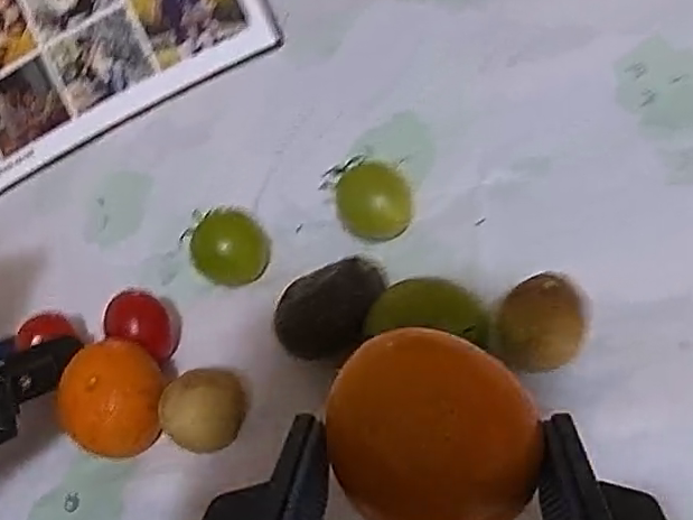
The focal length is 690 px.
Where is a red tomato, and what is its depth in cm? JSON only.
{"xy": [139, 314], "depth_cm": 23.4}
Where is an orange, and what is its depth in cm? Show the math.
Position in the image: (431, 426)
Edges: (350, 357), (512, 519)
Size in pixels = √((512 - 350)² + (519 - 357)²) = 229 px
Actual size ≈ 3.9 cm
Depth = focal length × actual size / size in pixels = 690 × 3.9 / 229 = 11.8 cm
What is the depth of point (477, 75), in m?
0.323
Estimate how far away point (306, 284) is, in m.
0.222
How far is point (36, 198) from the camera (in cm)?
38.6
